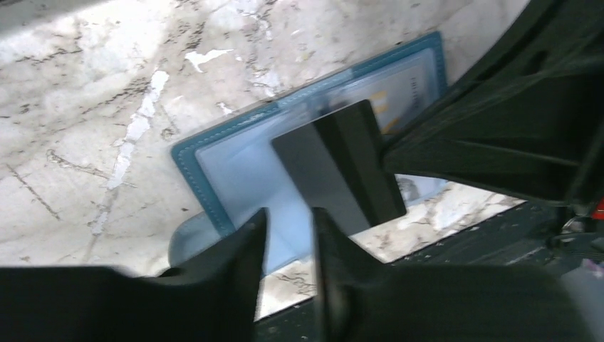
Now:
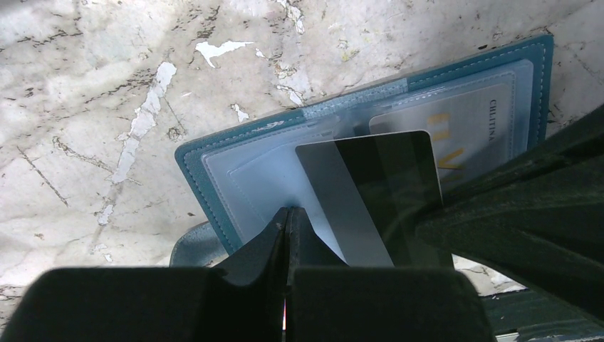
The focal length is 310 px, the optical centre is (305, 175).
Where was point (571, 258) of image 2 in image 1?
moved
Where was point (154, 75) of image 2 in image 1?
[148, 83]
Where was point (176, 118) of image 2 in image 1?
[169, 120]
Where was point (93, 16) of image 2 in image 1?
[93, 34]
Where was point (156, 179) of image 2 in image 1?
[151, 180]
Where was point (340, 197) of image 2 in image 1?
[314, 171]
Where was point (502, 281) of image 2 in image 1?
[441, 228]
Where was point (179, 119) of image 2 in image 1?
[172, 120]
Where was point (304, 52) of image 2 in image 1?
[273, 55]
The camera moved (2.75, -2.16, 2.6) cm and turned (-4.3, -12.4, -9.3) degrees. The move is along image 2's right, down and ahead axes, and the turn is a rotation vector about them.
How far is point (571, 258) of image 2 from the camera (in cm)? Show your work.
In image 1: it moved, so can't triangulate
Depth by eye ≈ 9.8 cm
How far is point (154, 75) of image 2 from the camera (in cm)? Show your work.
In image 1: (148, 83)
Lens distortion: small
With the camera's turn undone = (148, 83) rotated by (4.3, 12.4, 9.3) degrees = (239, 47)
Parallax in x = 239 − 154 = 85 px
Pixels from centre = 239 − 305 = -66 px
Depth = (focal length × move right − pixels from centre × move ahead) / parallax = (310 × 2.75 − (-66) × 2.6) / 85 = (852.5 − (-171.6)) / 85 = 1024.1 / 85 = 12.0 cm
